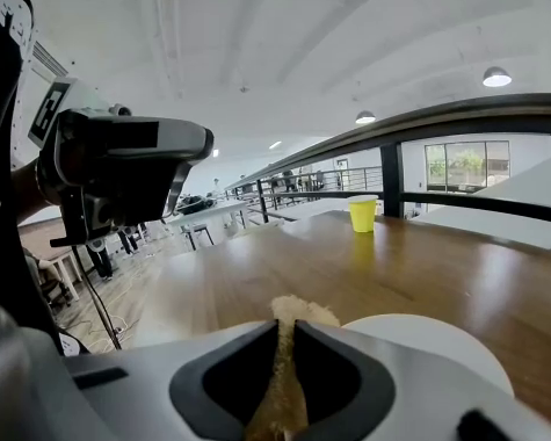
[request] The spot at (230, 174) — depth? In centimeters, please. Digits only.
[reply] 535.0
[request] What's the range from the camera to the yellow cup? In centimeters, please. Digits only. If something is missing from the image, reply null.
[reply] 36.6
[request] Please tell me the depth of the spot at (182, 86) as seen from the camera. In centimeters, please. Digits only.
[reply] 315.2
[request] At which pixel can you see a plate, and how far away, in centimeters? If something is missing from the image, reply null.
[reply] (433, 341), 8.7 cm
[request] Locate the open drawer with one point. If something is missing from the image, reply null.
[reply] null
